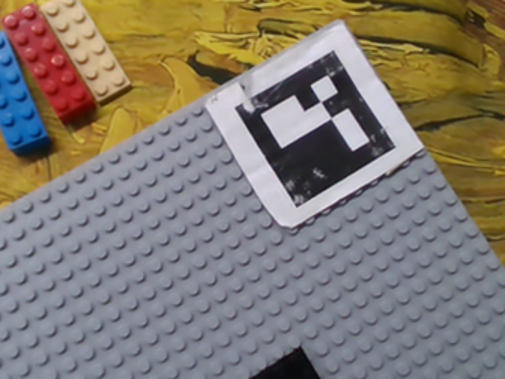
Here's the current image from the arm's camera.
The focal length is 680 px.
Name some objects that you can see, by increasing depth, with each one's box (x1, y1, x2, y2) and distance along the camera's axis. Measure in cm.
1. red lego brick: [2, 3, 96, 122], 27.5 cm
2. black and white marker: [206, 21, 422, 227], 28.4 cm

